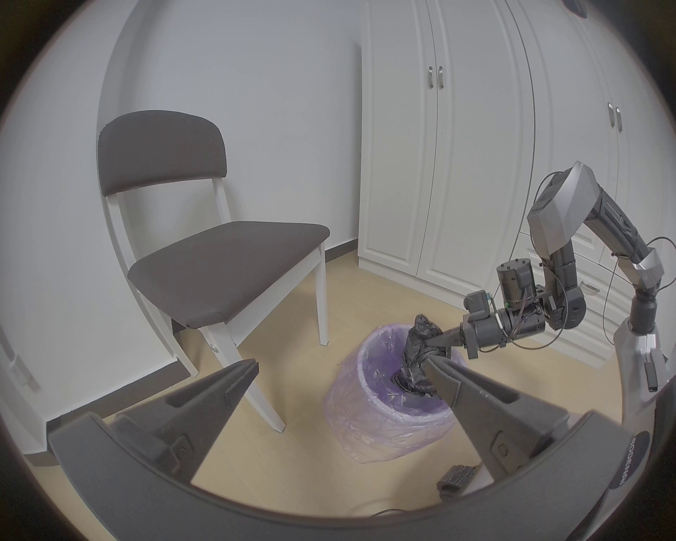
Question: Is the spot at pixel x=183, y=215 or is the spot at pixel x=217, y=223 the farther one from the camera? Tell me briefly.
Answer: The spot at pixel x=217, y=223.

Question: Is the spot at pixel x=210, y=317 or is the spot at pixel x=310, y=312 the farther one from the camera? Tell me briefly.
Answer: The spot at pixel x=310, y=312.

Question: Is the spot at pixel x=386, y=347 or is the spot at pixel x=399, y=412 the farther one from the camera? Tell me briefly.
Answer: The spot at pixel x=386, y=347.

Question: In the actual world, the spot at pixel x=386, y=347 is how far from the spot at pixel x=217, y=223? Tell me briefly.
Answer: Close to 77.2 cm.

Question: How much distance separates the camera from the spot at pixel x=213, y=243? Tell me briefly.
Answer: About 35.1 cm from the camera.

